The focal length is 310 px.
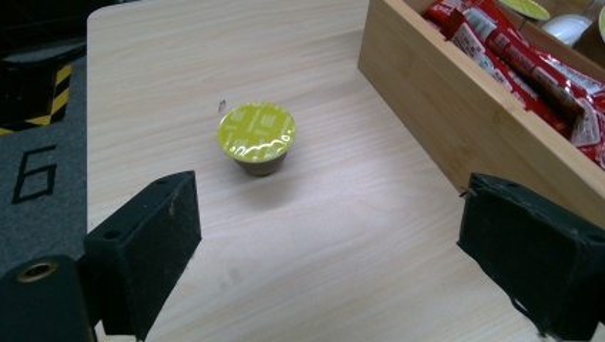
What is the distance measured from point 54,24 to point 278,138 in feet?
5.498

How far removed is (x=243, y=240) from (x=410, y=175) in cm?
12.9

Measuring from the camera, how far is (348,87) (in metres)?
0.288

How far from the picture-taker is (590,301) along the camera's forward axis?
0.063 m

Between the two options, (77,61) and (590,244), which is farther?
(77,61)

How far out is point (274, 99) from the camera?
0.278 meters

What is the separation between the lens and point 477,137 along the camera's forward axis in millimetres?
194

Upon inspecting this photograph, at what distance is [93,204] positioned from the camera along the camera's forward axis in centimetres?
21.8

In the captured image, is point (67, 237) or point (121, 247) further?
point (67, 237)

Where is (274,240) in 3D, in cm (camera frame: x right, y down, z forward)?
(-1.8, 4.5, 20.2)

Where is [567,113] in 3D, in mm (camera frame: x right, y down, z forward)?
(144, -32, 167)

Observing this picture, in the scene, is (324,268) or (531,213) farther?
(324,268)

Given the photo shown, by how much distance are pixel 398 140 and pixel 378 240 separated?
3.54 inches

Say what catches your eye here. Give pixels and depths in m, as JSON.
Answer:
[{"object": "box wall", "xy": [458, 116], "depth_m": 0.202}]

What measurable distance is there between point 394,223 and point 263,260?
91 mm

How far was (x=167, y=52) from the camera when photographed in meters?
0.319

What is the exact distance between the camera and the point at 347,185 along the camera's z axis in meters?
0.226

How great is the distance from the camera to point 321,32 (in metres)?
0.340
